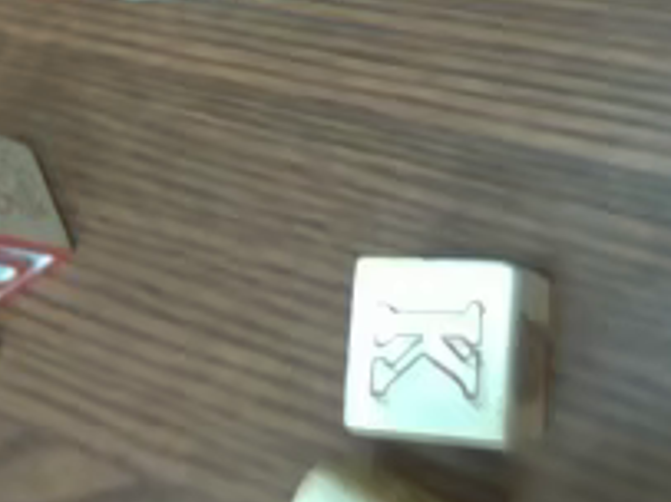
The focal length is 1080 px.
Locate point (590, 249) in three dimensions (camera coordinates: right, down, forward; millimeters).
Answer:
(50, -1, 208)

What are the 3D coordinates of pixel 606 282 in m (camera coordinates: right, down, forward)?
(0.052, 0.006, 0.205)

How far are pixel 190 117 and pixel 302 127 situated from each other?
3.0 centimetres

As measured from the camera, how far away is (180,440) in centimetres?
24.0

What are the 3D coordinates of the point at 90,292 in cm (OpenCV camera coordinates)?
(-5.7, 0.9, 25.5)

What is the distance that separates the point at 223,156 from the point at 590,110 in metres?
0.084

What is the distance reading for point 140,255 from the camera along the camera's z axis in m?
0.251

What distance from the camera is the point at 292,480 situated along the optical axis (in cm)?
22.7

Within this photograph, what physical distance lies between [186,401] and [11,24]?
0.111 meters

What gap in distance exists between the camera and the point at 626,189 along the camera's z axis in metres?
0.206

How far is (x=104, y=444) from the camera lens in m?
0.248

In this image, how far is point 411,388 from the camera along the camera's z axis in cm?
18.7

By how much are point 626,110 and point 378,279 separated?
61 millimetres

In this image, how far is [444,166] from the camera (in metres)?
0.222

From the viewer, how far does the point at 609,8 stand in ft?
0.695

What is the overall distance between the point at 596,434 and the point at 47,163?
14.6cm

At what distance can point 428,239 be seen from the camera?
0.728 ft

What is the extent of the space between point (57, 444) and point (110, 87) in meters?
0.085
